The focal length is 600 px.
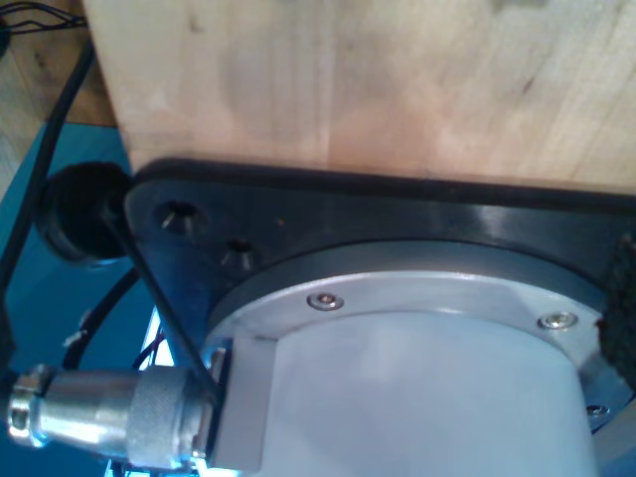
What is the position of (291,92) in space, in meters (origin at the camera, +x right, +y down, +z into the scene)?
(-0.005, -0.028, 0.115)

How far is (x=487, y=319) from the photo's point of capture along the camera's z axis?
0.139m

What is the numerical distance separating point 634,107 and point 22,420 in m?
0.152

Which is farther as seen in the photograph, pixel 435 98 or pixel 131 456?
pixel 131 456

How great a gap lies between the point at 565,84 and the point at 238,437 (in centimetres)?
10.0

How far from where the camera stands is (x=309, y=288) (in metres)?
0.138

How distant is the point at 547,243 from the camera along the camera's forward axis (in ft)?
0.443

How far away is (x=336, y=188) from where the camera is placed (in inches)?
5.04

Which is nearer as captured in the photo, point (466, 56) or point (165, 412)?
point (466, 56)

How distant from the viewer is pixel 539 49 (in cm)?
10.4

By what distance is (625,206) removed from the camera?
12.9 cm

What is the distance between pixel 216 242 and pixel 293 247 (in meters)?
0.019

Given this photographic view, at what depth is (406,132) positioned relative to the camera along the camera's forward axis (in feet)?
0.396

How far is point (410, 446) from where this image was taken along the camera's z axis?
118 millimetres

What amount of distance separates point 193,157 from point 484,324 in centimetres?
7.5

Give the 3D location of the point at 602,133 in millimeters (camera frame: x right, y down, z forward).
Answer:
(55, -21, 118)

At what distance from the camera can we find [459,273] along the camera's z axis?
0.129 meters

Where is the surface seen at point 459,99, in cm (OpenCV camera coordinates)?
(2.7, -2.7, 11.4)

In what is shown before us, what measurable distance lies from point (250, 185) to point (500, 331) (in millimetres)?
65

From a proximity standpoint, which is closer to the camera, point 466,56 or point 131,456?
point 466,56

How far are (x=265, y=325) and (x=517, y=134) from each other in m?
0.074
